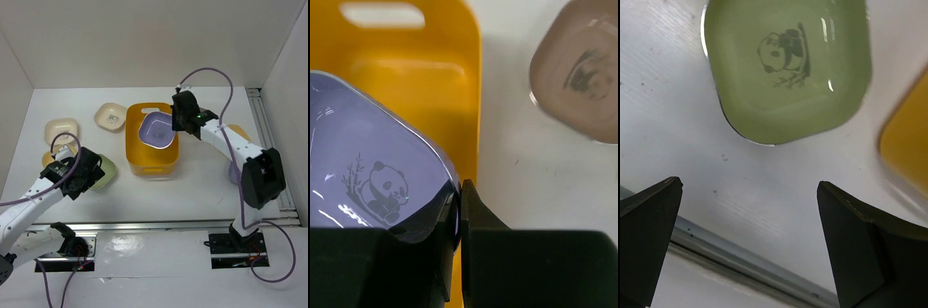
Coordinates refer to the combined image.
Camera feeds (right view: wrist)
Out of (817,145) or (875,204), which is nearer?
(817,145)

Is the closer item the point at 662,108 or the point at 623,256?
the point at 623,256

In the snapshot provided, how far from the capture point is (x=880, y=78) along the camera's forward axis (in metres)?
0.278

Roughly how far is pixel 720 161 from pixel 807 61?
0.133 m

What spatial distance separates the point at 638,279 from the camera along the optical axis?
0.318 feet

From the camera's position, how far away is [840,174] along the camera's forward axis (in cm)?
30.4

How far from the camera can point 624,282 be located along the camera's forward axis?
0.086 meters

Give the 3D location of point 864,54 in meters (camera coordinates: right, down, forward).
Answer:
(0.083, -0.091, 0.237)

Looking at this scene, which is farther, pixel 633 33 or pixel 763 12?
pixel 763 12

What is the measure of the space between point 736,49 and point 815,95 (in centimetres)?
9.1

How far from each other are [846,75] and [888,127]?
80 mm

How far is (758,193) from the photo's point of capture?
28.4 centimetres

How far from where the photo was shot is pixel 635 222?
9.3 cm

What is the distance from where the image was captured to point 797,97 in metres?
0.260

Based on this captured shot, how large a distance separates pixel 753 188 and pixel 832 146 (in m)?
0.100

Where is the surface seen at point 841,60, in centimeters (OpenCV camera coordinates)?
(6.7, -9.3, 25.6)

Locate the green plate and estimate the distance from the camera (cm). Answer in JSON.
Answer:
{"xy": [787, 64], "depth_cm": 24.7}

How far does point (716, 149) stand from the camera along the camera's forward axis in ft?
0.840
